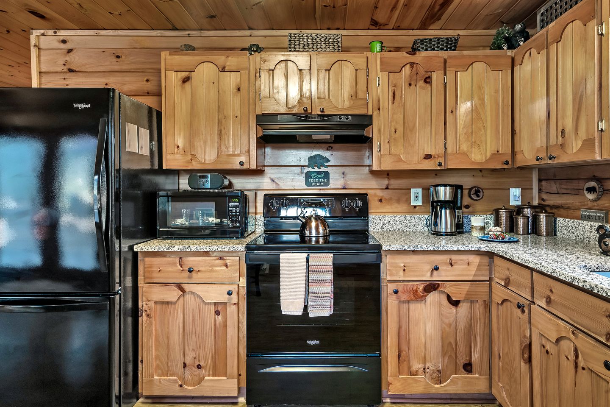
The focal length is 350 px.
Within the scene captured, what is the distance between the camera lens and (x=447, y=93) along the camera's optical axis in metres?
2.15

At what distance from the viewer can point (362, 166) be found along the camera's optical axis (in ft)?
8.11

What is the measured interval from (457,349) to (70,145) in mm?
2218

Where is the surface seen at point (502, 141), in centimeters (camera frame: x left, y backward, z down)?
(-120, -214, -38)

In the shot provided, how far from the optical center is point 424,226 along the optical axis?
246cm

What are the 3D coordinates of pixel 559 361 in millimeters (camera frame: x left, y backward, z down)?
(-939, -1290, 580)

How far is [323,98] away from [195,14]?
40.6 inches

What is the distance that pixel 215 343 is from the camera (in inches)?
74.2

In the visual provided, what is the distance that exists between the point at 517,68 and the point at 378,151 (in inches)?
37.5

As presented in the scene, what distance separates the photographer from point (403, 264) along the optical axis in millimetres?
1879

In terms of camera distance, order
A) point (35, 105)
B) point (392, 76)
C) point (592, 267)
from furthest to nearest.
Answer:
point (392, 76), point (35, 105), point (592, 267)

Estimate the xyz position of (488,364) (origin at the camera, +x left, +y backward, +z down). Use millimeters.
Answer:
(-977, -1862, 858)

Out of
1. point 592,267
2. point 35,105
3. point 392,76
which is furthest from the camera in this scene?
point 392,76

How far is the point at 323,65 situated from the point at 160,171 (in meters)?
1.23

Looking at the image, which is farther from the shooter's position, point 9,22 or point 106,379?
point 9,22

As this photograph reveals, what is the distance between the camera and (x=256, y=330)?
1.87m

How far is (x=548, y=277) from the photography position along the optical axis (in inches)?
53.4

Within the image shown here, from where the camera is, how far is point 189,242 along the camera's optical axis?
1992mm

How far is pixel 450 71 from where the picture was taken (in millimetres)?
2143

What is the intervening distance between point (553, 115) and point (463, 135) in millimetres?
469

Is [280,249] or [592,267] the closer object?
[592,267]

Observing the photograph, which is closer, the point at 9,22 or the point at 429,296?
the point at 429,296

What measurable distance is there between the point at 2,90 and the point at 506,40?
2801 mm
